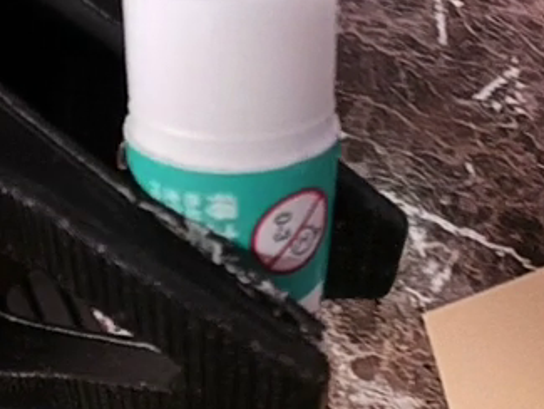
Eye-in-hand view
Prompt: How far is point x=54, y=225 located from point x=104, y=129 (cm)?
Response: about 5 cm

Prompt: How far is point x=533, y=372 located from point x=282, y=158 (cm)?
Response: about 28 cm

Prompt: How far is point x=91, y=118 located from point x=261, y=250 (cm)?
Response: about 6 cm

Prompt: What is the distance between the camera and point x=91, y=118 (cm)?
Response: about 10 cm

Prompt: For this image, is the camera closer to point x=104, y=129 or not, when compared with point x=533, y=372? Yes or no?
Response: yes

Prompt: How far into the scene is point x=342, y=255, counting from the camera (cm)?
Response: about 9 cm

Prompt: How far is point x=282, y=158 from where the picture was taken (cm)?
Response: about 6 cm

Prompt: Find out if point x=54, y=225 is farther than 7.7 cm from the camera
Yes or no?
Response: no

